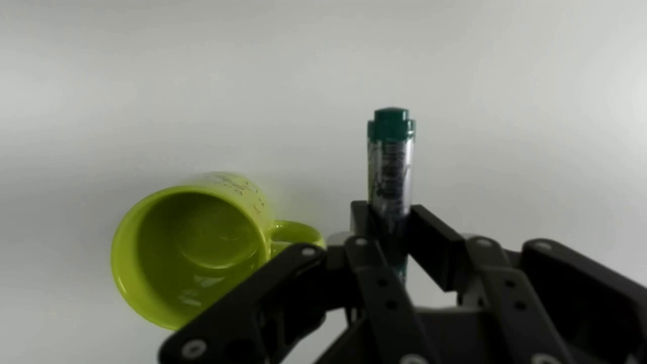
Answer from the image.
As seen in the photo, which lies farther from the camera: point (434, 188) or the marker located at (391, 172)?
Farther: point (434, 188)
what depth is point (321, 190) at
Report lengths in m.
I'd estimate 0.309 m.
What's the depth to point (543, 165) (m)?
Around 0.327 m.
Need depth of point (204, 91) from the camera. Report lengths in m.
It's roughly 0.288 m from the lens.
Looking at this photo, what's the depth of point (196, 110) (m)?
Roughly 0.289 m from the viewpoint.
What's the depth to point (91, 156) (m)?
I'd say 0.285 m.
